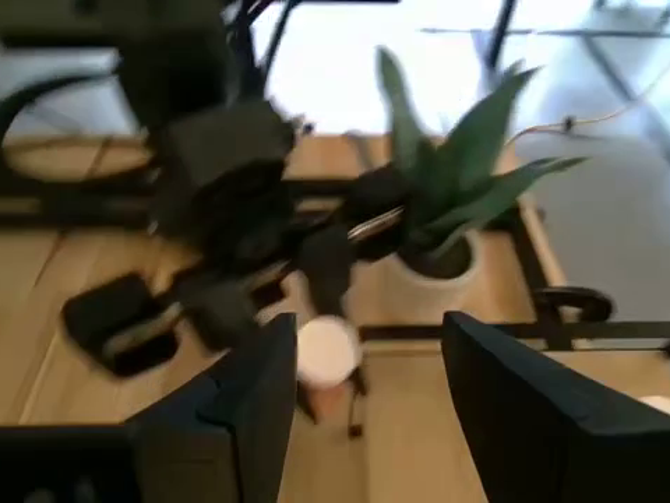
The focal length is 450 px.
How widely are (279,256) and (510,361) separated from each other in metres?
0.162

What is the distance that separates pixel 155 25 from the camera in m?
0.213

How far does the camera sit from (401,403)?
0.868 feet

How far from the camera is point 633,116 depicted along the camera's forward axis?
2133 millimetres

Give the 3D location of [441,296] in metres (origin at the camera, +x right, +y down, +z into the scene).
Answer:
(0.100, 0.042, 0.419)

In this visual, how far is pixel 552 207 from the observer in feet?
5.725

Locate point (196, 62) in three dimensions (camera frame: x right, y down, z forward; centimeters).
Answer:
(-6.9, -9.4, 22.3)

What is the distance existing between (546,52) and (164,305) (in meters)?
2.805

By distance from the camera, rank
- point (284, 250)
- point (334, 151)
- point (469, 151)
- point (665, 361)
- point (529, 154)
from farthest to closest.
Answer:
point (529, 154), point (334, 151), point (469, 151), point (665, 361), point (284, 250)

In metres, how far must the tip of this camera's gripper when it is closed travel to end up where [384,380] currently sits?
0.175

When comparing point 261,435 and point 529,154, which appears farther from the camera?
point 529,154

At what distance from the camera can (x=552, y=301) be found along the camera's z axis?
0.461 metres

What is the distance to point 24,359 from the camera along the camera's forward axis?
429 mm

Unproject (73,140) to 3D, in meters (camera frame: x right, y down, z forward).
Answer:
(-0.369, -0.157, 0.630)

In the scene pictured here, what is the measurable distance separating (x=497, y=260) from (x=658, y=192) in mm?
1737

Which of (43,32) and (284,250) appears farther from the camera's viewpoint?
(43,32)

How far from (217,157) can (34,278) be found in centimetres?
41.0

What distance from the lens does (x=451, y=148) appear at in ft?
1.151

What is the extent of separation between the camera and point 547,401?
0.064 meters

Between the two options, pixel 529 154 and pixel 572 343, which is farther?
pixel 529 154

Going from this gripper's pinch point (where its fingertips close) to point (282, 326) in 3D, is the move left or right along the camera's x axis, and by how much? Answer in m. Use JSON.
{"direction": "left", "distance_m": 0.022}

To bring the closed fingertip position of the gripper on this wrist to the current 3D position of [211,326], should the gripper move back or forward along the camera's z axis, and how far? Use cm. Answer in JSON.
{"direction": "forward", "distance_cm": 10.2}

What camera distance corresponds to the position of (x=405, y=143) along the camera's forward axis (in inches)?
14.31

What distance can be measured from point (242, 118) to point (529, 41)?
2832 mm

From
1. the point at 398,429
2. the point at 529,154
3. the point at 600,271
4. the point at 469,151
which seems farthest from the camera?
the point at 529,154

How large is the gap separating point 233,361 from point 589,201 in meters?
1.990

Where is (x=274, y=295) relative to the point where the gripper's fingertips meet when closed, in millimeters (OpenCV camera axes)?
(-42, 4, 123)
